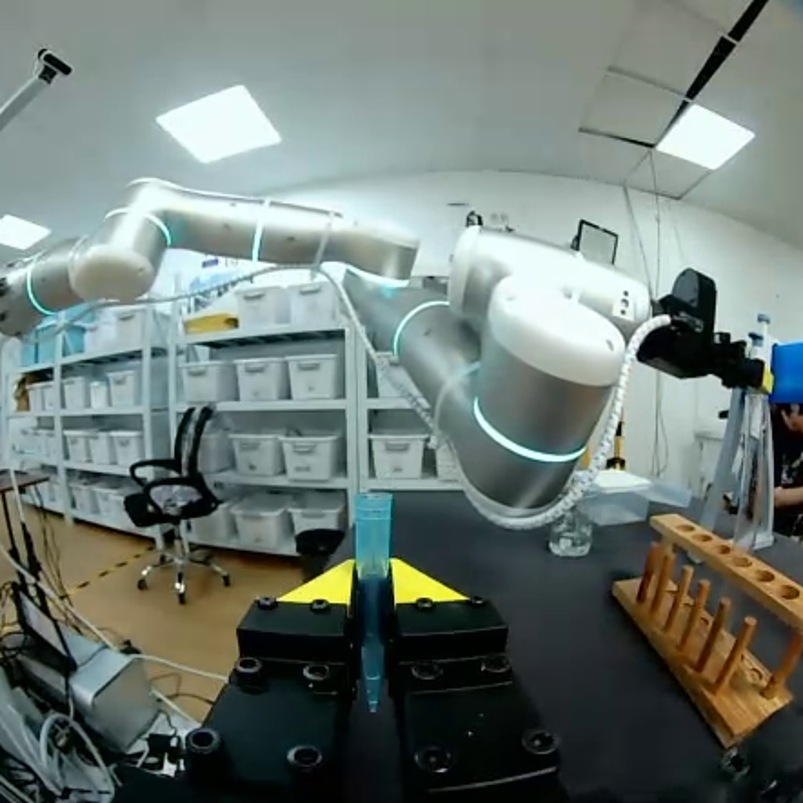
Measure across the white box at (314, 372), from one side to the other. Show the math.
Actual size ~ 23.1 cm
Edge pixels: (313, 354), (316, 397)
Size in the image = sqrt((316 - 313)**2 + (397 - 354)**2) = 43 px
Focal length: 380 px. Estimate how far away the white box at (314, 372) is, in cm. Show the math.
Depth = focal length * actual size / size in the image = 380 * 23.1 / 43 = 204.1 cm
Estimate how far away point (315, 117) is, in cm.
172.6
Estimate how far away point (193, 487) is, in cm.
169.8
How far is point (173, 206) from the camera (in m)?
0.42
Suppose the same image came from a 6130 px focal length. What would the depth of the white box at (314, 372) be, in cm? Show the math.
Depth = focal length * actual size / size in the image = 6130 * 23.1 / 43 = 3293.1 cm
